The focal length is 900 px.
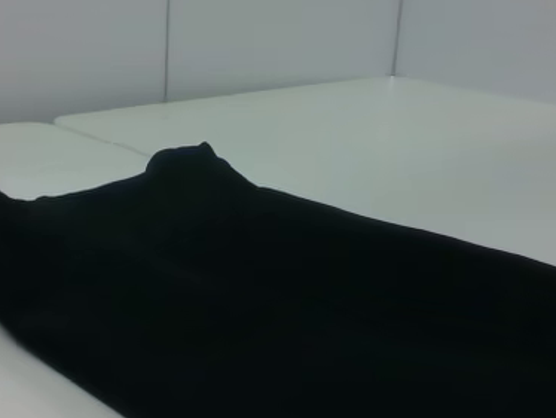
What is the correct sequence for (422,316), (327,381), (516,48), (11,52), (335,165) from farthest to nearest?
(516,48) > (11,52) > (335,165) > (422,316) > (327,381)

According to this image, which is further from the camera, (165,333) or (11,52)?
(11,52)

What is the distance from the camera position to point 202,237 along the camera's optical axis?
1.855ft

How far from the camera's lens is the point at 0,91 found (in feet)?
3.084

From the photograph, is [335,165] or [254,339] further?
[335,165]

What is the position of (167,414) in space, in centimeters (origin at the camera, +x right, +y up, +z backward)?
(-4.6, -8.5, -37.7)

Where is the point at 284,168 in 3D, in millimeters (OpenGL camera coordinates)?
(6, 35, -790)

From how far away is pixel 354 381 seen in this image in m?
0.412

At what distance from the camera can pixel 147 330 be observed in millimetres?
449

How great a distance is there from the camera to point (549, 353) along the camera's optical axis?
1.514 feet

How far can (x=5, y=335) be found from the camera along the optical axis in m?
0.440

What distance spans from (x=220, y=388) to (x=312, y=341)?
6.6 centimetres

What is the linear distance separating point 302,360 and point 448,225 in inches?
10.30

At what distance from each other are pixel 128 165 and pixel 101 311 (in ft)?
1.054

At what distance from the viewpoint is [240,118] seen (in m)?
0.997

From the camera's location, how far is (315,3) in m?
1.200

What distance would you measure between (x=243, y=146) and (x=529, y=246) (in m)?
0.322

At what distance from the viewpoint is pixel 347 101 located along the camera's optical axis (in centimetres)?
112.2

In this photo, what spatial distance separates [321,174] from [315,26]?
48.3 centimetres

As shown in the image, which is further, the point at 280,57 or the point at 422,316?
the point at 280,57

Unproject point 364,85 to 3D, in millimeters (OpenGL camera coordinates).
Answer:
(120, 171, -1252)

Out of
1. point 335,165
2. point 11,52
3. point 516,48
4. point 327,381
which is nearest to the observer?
point 327,381

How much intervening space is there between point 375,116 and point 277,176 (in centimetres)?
31.5
